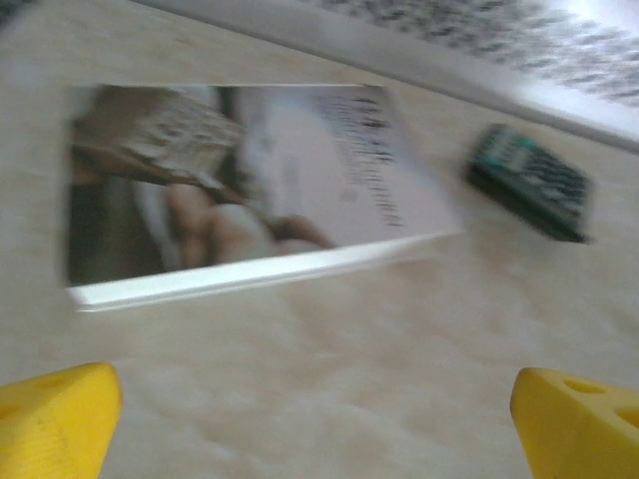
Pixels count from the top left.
> Where is the pale printed book at (250, 179) left-right relative to the gripper fingers, and how far?
4.8 cm left.
> The pale printed book at (250, 179) — how far ahead of the fingertips along the approach axis?
Roughly 20.5 cm.
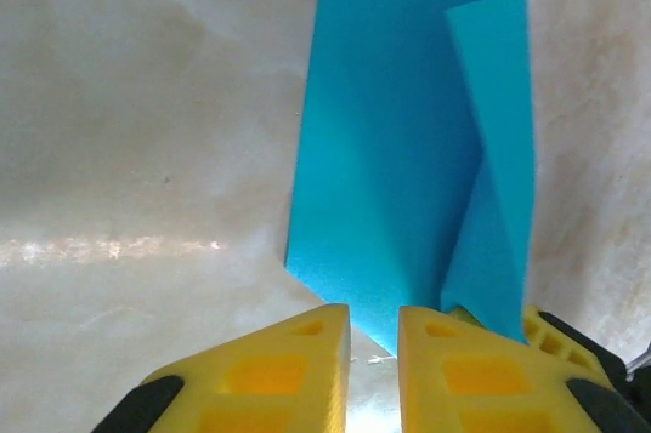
> Where is the paper at (391, 164) left-right relative to the gripper fingers, and how far?
0.6 cm right.
> The paper at (391, 164) — how far ahead of the fingertips along the approach axis?
Roughly 8.1 cm.
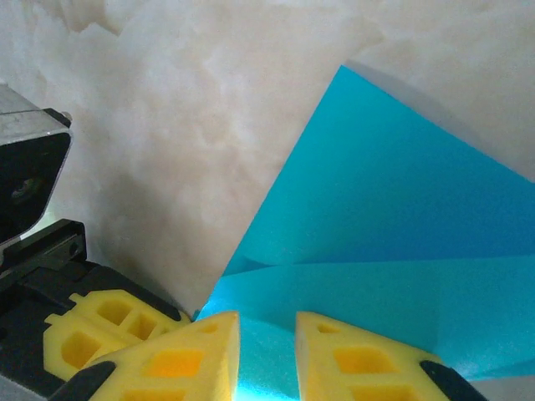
> Where is the blue paper at (394, 233) left-right relative to the gripper fingers, and how far?
2.8 cm right.
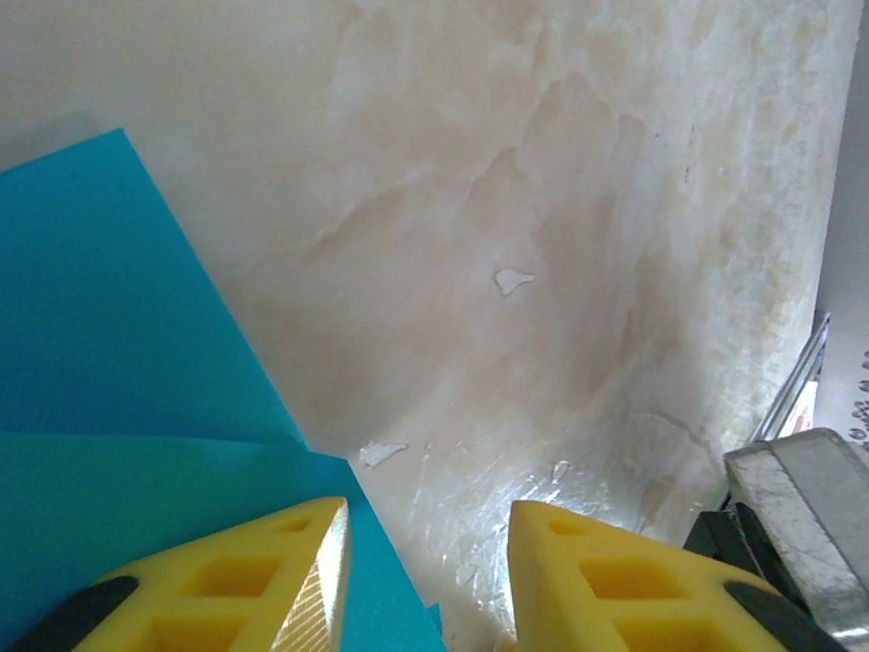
> Where is the blue paper at (110, 353) left-right relative to the gripper fingers, and how far?
4.0 cm left.
